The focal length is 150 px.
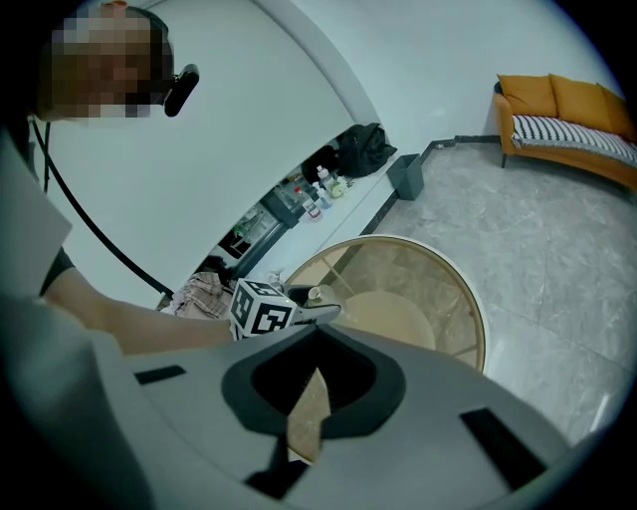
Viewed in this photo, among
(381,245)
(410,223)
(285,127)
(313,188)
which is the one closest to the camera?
(381,245)

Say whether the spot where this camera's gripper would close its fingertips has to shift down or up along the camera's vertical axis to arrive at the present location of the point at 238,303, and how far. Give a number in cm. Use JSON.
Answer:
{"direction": "down", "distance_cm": 2.6}

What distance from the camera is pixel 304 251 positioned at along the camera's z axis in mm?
813

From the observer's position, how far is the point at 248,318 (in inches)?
7.38

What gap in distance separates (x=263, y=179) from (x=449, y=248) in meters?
1.112

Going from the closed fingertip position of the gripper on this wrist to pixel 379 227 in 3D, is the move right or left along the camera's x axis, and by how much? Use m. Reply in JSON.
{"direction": "right", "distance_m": 0.479}

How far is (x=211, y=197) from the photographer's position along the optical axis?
0.660 meters

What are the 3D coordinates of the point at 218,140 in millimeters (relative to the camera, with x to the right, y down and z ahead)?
(-516, -577, 582)

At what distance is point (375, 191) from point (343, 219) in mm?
360

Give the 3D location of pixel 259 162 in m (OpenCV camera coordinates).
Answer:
(-0.329, -0.501, 0.732)

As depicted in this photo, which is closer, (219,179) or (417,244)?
(417,244)

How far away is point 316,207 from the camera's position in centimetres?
81.0

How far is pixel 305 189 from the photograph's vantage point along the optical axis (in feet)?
4.268

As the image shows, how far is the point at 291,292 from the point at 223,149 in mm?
810

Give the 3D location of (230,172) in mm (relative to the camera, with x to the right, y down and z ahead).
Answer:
(-464, -422, 672)

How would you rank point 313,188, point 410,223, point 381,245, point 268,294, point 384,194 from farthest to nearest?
point 313,188, point 384,194, point 410,223, point 381,245, point 268,294

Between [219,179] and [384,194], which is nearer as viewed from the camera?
[219,179]

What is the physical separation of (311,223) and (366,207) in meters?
0.413

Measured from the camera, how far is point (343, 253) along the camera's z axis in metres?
0.530

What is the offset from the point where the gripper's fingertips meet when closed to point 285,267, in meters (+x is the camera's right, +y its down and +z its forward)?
(-0.177, 0.028, 0.708)

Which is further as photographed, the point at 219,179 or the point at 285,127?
the point at 285,127

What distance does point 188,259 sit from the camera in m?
0.674

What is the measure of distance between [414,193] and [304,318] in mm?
1231

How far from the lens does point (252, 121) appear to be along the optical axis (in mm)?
628

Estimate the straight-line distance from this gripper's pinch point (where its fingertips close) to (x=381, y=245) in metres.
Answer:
0.394

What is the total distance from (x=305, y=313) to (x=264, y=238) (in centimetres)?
92.7

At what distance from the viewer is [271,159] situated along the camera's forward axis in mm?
759
